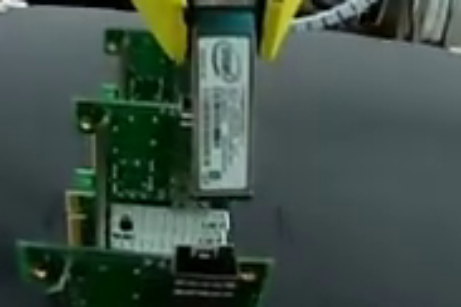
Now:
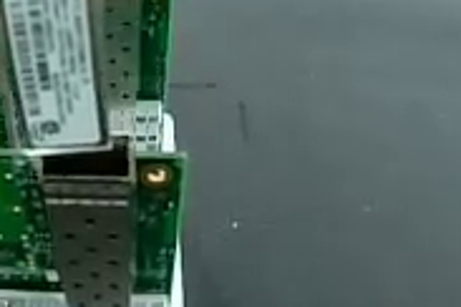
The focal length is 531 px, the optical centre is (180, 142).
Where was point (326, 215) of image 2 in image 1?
[355, 306]
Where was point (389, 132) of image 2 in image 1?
[413, 232]
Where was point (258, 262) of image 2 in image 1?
out of view
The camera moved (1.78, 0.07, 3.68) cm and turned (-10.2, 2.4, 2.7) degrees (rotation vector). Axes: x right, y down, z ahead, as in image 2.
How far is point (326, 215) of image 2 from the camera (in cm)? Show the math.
Match in image 1: (355, 306)
Lens distortion: too large to triangulate
Estimated depth ≈ 28.8 cm
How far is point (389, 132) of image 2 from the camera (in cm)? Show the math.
Match in image 1: (413, 232)
Lens distortion: too large to triangulate
Estimated depth ≈ 34.7 cm
